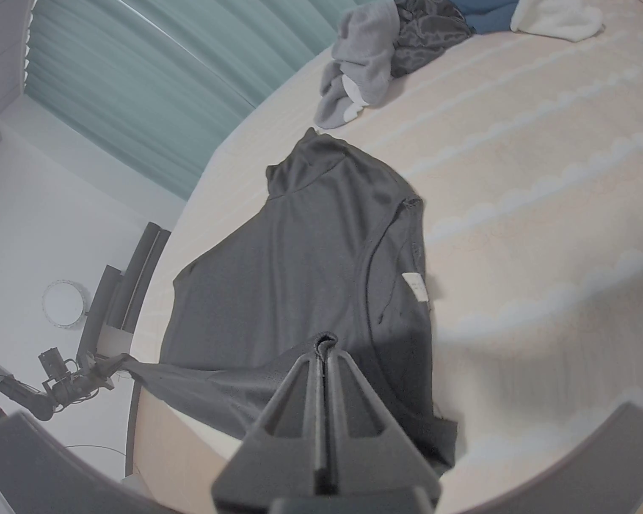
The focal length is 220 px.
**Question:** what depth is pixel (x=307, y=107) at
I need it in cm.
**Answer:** About 49.1 cm.

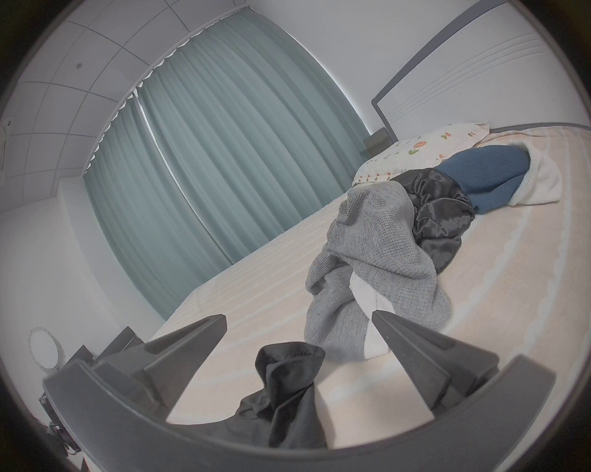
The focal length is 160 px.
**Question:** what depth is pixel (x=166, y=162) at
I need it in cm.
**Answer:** About 120.5 cm.

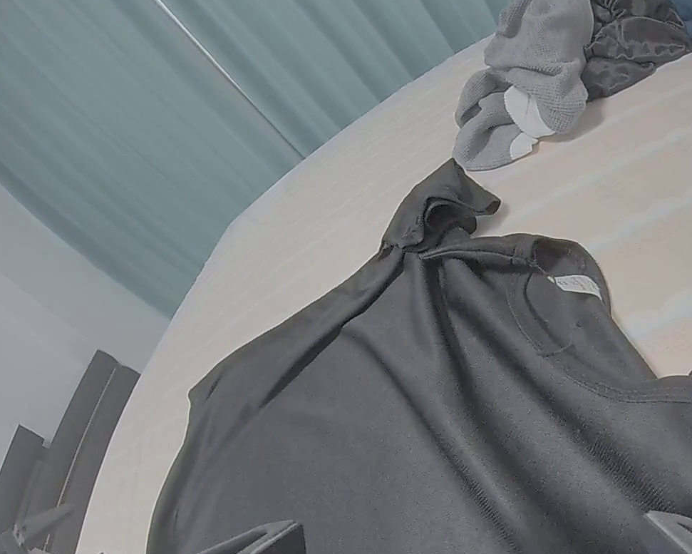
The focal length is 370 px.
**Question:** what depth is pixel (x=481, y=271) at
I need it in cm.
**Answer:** About 26.8 cm.

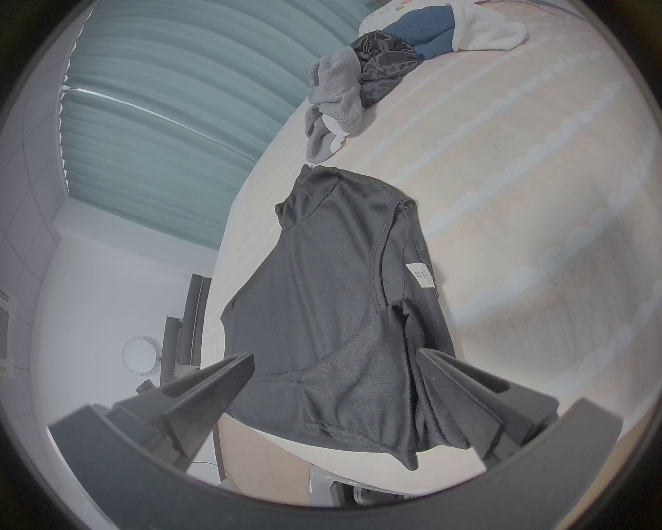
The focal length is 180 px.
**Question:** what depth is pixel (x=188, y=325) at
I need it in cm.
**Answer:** About 178.0 cm.

